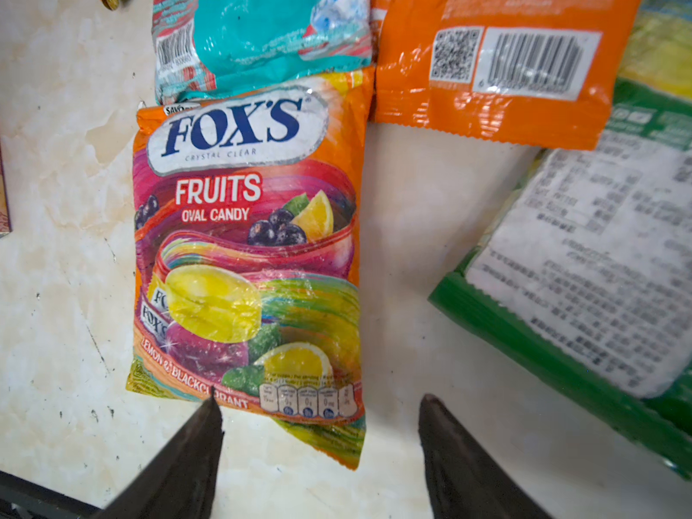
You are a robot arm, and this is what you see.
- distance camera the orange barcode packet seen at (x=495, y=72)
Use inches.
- I'd estimate 4.0 inches.
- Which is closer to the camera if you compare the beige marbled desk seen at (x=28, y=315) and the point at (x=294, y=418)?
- The nearer one is the point at (x=294, y=418).
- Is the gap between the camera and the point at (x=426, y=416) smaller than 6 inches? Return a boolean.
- true
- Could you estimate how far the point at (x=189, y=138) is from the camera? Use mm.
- Estimated at 130 millimetres.
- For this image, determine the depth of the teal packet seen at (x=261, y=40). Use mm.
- 118 millimetres.
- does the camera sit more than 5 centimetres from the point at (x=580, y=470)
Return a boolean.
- true
